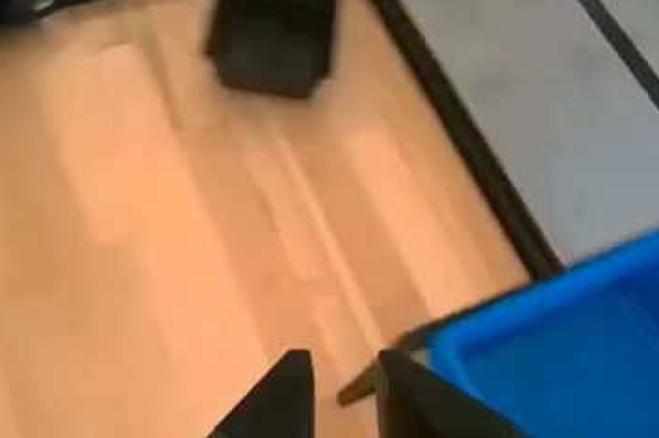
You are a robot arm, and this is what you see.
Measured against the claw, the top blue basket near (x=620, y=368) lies right.
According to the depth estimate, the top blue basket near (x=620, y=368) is 32.4 cm from the camera.
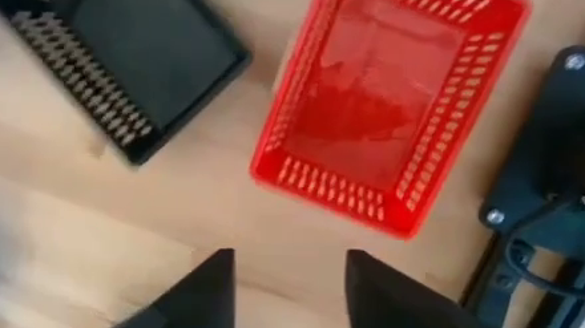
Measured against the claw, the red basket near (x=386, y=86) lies right.
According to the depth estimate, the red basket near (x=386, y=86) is 30.2 cm from the camera.
